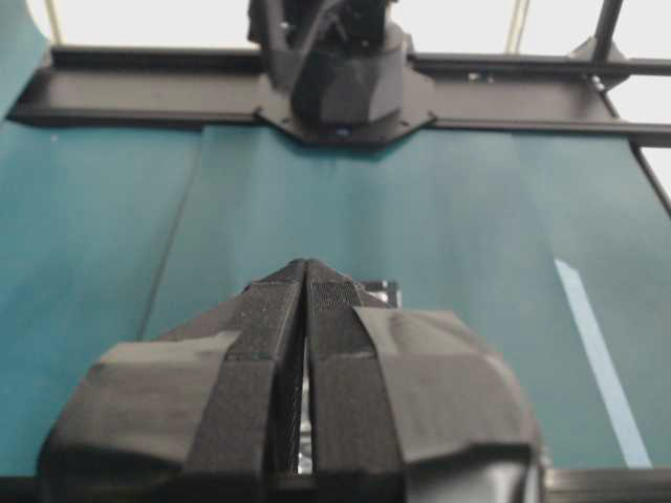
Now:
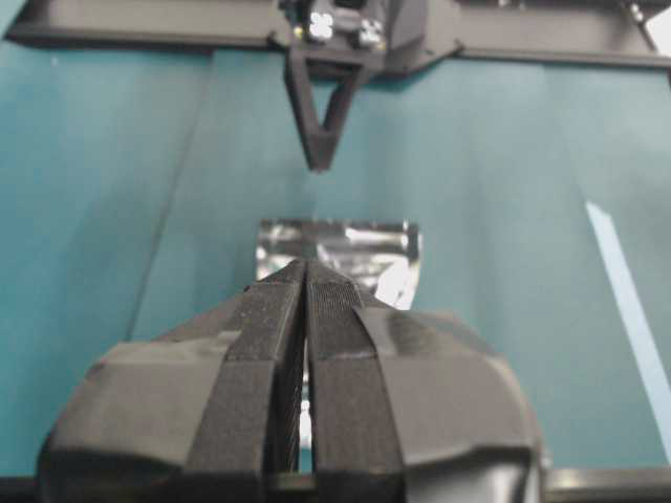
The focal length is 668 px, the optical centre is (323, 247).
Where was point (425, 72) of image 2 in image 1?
[401, 142]
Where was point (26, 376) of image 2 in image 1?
[26, 435]
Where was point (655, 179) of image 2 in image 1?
[619, 236]
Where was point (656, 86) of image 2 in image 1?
[618, 151]
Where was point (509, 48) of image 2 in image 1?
[479, 119]
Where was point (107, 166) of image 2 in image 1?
[103, 235]
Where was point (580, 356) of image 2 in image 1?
[552, 403]
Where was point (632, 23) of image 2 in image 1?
[594, 92]
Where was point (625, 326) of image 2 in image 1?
[594, 373]
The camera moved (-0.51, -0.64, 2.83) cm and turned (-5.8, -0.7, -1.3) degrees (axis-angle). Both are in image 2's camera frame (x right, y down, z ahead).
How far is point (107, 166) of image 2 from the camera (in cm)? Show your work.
Match in image 1: (103, 235)
Lens distortion: small
With the camera's turn undone = (103, 235) rotated by (5.8, 0.7, 1.3) degrees = (112, 162)
Shift in x = 112 - 107 = 5 px, too small to triangulate
Depth ≈ 51.5 cm
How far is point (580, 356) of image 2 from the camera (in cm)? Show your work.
Match in image 1: (552, 403)
Lens distortion: small
With the camera's turn undone = (552, 403) rotated by (5.8, 0.7, 1.3) degrees = (554, 339)
Shift in x = 554 - 580 = -26 px
Pixels from centre = 554 - 323 = 231 px
Depth = (focal length * move right - pixels from centre * move ahead) / shift = (668 * (-0.51) - 231 * 2.83) / (-26) = (-340.68 - 653.73) / (-26) = -994.41 / (-26) = 38.2 cm
